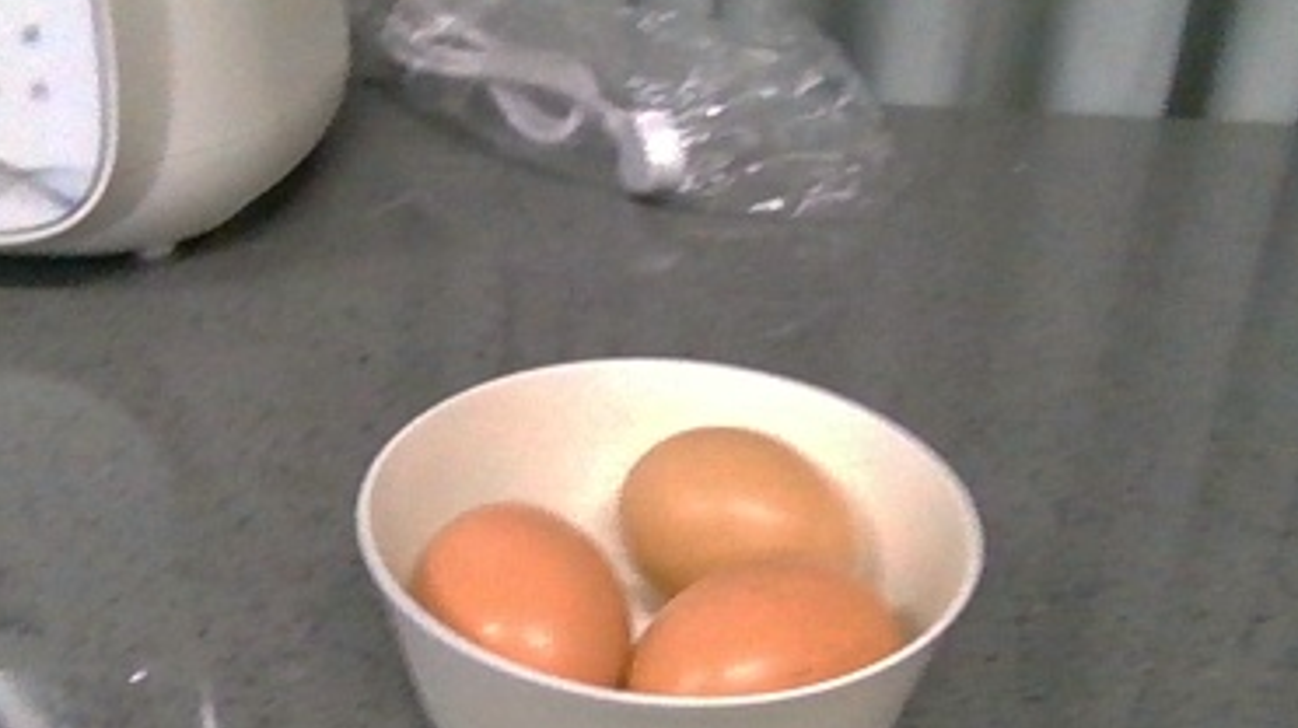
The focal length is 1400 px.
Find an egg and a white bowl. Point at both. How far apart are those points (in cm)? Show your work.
Egg: at (512, 575), depth ≈ 26.0 cm
White bowl: at (551, 435), depth ≈ 31.5 cm
Offset across the image ≈ 2.9 cm
Depth offset = 31.5 − 26.0 = 5.5 cm
Straight-line distance = √(offset across the image² + depth offset²) = √(2.9² + 5.5²) = 6.2 cm
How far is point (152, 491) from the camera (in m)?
0.360
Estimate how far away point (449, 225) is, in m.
0.522
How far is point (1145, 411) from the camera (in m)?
0.406
